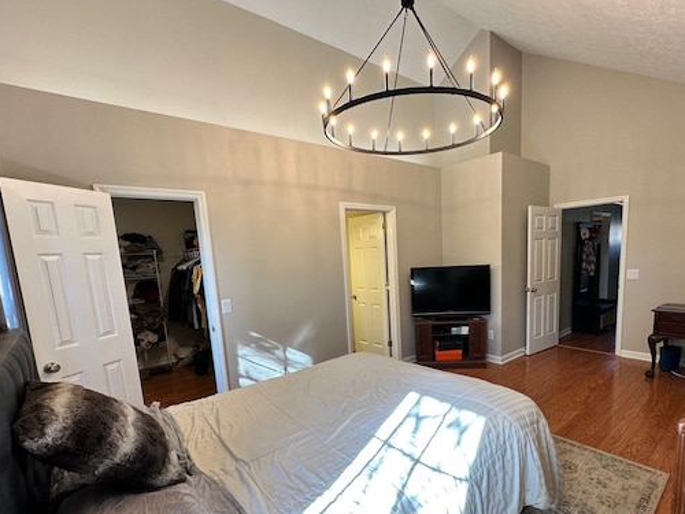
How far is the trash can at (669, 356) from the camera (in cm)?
388.1
